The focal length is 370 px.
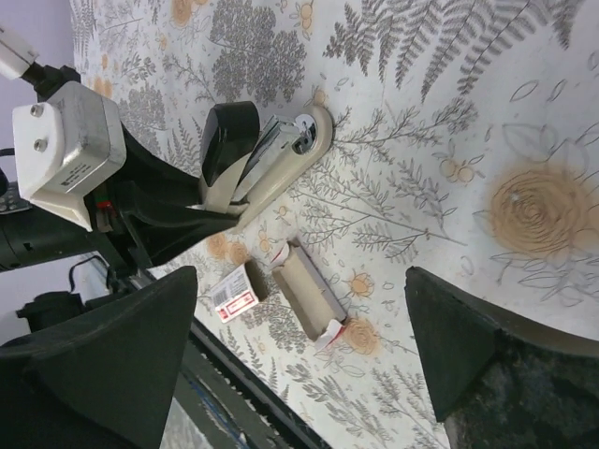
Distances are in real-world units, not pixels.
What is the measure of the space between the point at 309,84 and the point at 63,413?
0.242 metres

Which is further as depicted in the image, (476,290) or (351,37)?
(351,37)

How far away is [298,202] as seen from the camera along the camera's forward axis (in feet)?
0.941

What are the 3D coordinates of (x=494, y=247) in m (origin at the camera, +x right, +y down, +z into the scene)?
(0.099, 0.010, 0.189)

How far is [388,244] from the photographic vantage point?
9.22 inches

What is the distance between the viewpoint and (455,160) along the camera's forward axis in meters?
0.196

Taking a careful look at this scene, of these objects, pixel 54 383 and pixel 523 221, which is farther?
pixel 523 221

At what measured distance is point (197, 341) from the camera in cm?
45.5

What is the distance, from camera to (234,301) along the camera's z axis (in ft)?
1.119

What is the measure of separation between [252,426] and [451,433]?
0.336 meters

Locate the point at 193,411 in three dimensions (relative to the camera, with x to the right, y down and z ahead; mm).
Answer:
(-145, 242, 482)

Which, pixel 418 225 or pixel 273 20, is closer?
pixel 418 225

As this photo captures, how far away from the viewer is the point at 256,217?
326 millimetres

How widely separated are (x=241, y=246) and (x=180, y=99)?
0.175 m

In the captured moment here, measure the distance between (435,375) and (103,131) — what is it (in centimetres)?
17.6

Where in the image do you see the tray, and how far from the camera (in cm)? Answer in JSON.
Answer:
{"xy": [304, 291], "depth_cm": 29.4}

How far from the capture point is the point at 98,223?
21.4cm

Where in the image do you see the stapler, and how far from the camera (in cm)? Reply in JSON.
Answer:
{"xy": [267, 154], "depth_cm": 25.7}

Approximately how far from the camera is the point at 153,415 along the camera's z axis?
0.106 m
